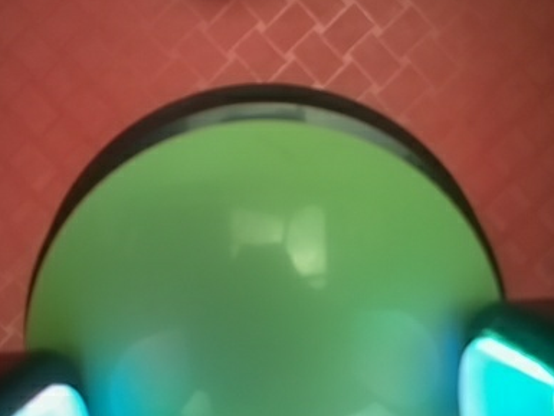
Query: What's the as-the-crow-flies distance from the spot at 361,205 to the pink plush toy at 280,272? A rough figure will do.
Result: Not found.
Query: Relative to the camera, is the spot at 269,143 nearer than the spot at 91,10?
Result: Yes.
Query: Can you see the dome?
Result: Yes.
